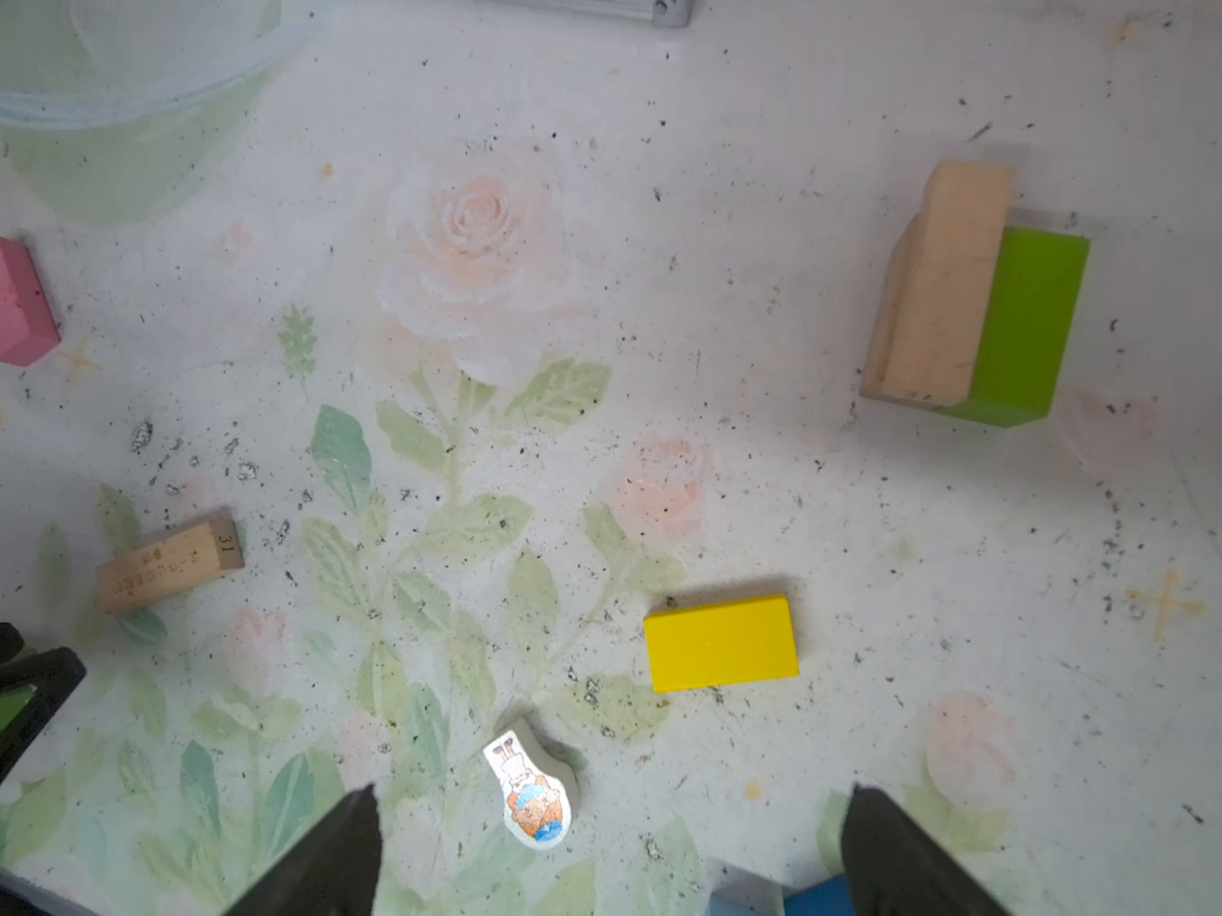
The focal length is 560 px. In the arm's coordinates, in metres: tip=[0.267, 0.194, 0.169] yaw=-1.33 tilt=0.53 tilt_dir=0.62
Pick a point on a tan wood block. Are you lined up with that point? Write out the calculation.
Tan wood block: pixel (948, 288)
Spot straight below the gripper: (680, 636)
Error right in the picture ~ 0.095 m
Error up in the picture ~ 0.121 m
Picture right, in the arm's axes = (cos(yaw), sin(yaw)) = (cos(-1.33), sin(-1.33)) = (0.238, -0.971)
Picture up, in the arm's axes = (-sin(yaw), cos(yaw)) = (0.971, 0.238)
Move = error right * picture right + error up * picture up = 0.095 * (0.238, -0.971) + 0.121 * (0.971, 0.238) = (0.140, -0.063) m
Goal = tip + move = (0.267, 0.194) + (0.140, -0.063) = (0.407, 0.131) m
Length of the move = sqrt(0.140**2 + (-0.063)**2) = 0.154 m
Lined up (within 0.02 m)? 0.154 >= 0.02, so no
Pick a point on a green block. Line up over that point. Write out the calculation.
Green block: pixel (1030, 324)
Spot straight below the gripper: (680, 636)
Error right in the picture ~ 0.126 m
Error up in the picture ~ 0.111 m
Picture right, in the arm's axes = (cos(yaw), sin(yaw)) = (cos(-1.33), sin(-1.33)) = (0.238, -0.971)
Picture up, in the arm's axes = (-sin(yaw), cos(yaw)) = (0.971, 0.238)
Move = error right * picture right + error up * picture up = 0.126 * (0.238, -0.971) + 0.111 * (0.971, 0.238) = (0.138, -0.096) m
Goal = tip + move = (0.267, 0.194) + (0.138, -0.096) = (0.405, 0.098) m
Length of the move = sqrt(0.138**2 + (-0.096)**2) = 0.168 m
Lined up to begin with (within 0.02 m)? 0.168 >= 0.02, so no
